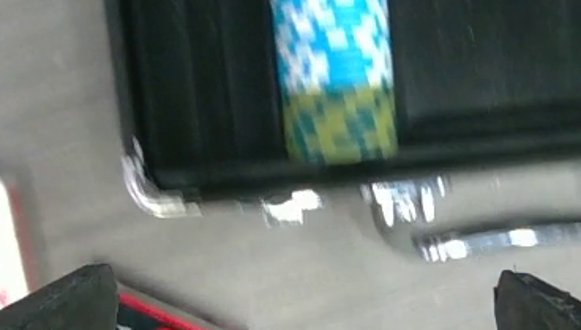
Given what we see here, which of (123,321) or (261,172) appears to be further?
(123,321)

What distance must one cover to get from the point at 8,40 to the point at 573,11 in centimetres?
21.9

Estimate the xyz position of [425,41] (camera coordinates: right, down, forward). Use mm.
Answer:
(53, -48, 267)

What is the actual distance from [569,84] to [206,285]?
0.550ft

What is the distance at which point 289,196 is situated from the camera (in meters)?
0.236

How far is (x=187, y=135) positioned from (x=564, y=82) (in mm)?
152

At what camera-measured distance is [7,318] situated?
0.110 m

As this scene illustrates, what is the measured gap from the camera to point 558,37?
272mm

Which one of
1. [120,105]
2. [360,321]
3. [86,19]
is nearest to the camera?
[120,105]

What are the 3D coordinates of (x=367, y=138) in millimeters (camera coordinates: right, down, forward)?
(26, -9, 228)

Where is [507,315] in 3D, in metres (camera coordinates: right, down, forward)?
(0.045, 0.031, 0.139)

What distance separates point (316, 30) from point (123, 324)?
5.31 inches

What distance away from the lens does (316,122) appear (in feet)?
0.747

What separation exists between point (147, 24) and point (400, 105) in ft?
0.323

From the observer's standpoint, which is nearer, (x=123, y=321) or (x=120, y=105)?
(x=120, y=105)

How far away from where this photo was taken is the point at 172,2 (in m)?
0.254

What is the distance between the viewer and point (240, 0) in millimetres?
257

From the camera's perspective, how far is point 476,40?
0.269 meters

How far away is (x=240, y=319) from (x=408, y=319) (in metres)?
0.070

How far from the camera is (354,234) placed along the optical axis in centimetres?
27.9

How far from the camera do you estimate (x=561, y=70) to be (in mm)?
273

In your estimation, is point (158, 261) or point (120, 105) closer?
point (120, 105)

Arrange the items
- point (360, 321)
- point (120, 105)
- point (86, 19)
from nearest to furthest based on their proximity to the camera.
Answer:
point (120, 105)
point (86, 19)
point (360, 321)
